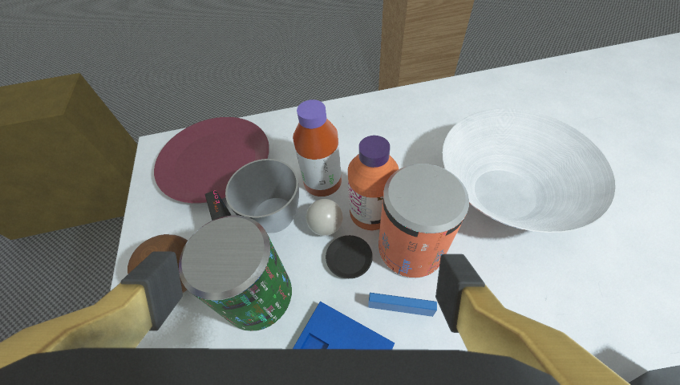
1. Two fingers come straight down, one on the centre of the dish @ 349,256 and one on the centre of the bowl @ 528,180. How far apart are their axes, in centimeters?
21
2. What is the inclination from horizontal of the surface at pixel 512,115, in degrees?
57
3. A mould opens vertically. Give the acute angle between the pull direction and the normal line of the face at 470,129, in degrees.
53
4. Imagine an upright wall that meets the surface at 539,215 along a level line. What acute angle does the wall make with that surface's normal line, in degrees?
46
